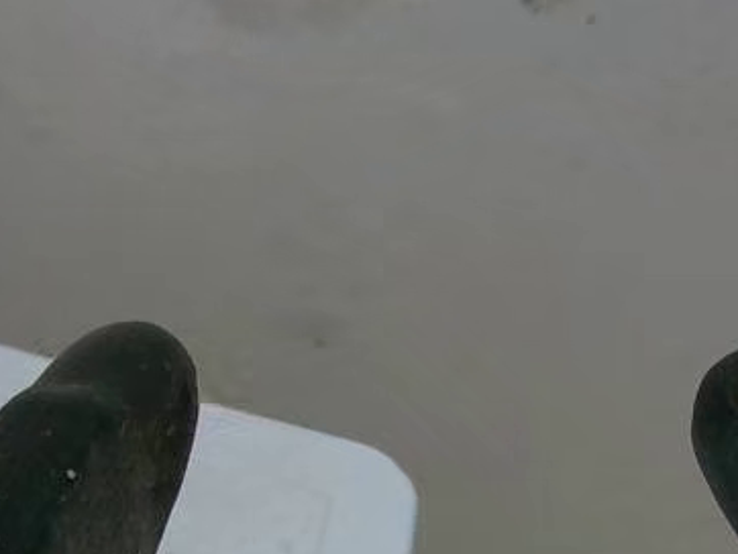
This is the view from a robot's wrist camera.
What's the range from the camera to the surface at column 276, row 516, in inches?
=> About 10.1in.
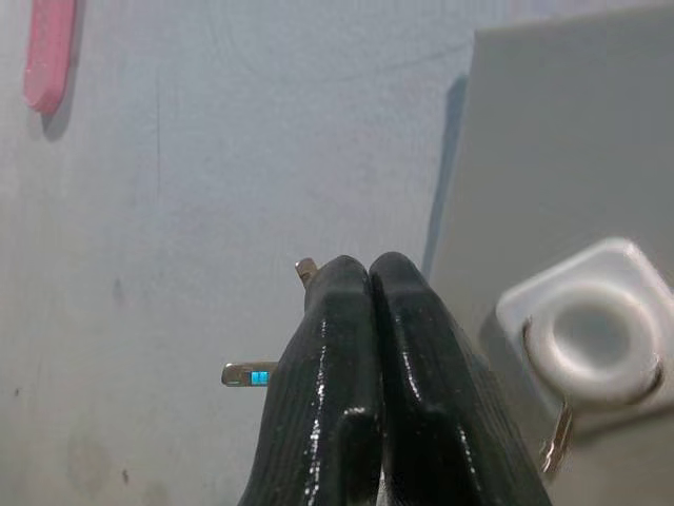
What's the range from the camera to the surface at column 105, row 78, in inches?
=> About 13.7in.
